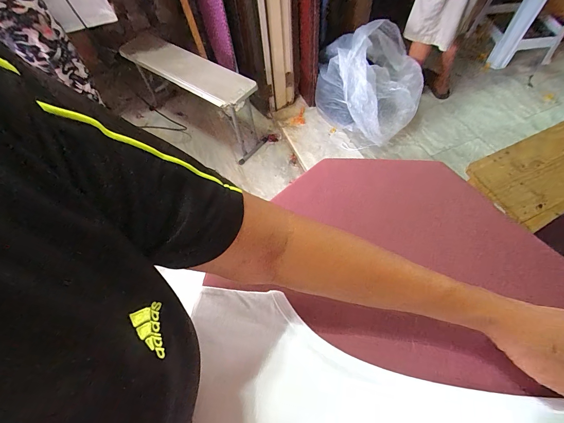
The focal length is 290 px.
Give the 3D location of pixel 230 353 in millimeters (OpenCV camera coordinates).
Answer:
(-59, 165, 332)

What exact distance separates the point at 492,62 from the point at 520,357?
2267 mm

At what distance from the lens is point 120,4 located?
132.6 cm

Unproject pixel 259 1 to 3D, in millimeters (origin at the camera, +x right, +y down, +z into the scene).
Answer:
(-96, -903, 1230)

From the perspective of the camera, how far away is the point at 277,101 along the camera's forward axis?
1.778 m

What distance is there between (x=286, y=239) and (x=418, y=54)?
65.66 inches

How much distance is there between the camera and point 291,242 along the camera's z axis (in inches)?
10.74

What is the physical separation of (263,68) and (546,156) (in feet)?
4.177

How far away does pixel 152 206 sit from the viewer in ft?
0.579

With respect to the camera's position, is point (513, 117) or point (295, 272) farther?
point (513, 117)

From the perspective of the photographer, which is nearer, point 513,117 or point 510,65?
point 513,117

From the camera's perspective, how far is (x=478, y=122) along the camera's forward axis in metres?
1.550

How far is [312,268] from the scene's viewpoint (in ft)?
0.918

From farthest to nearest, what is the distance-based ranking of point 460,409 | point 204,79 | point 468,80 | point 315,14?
1. point 468,80
2. point 204,79
3. point 315,14
4. point 460,409

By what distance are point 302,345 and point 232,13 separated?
64.28 inches

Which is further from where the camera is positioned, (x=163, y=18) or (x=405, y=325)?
(x=163, y=18)

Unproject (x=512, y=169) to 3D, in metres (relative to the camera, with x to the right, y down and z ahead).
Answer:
(0.632, -0.116, 0.784)

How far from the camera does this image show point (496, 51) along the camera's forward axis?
5.891 ft

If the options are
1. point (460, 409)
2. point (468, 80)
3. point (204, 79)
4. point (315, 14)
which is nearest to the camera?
point (460, 409)

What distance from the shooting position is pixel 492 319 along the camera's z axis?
0.257 meters

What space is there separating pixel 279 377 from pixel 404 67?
1677 mm

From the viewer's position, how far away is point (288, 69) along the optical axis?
155.6cm

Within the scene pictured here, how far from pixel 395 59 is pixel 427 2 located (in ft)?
0.861
